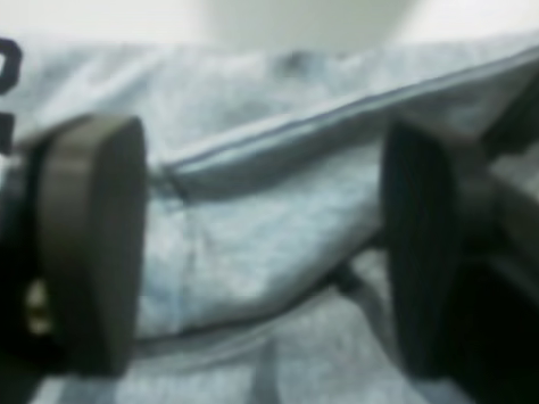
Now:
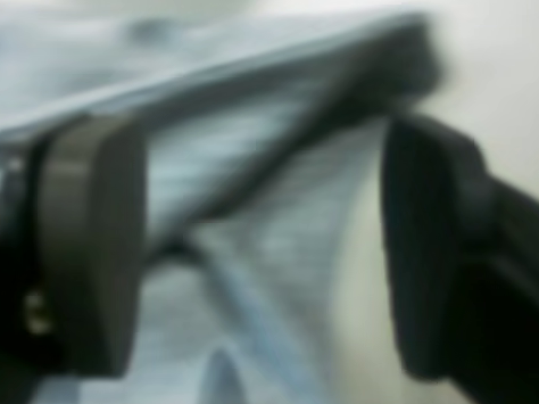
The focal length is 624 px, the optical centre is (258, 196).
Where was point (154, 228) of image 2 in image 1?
[306, 255]
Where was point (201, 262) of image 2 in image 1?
[361, 292]
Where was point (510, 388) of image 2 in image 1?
on the gripper
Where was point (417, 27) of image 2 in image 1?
out of view
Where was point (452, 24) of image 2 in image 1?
out of view
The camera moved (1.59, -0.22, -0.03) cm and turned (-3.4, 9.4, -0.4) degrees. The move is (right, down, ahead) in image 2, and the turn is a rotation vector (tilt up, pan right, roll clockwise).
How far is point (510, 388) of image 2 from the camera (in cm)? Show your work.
In image 1: it moves with the camera, so can't triangulate
Depth ~ 7.7 cm
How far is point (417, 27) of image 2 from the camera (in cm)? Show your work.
In image 1: out of view, so can't triangulate
Depth ~ 16.9 cm
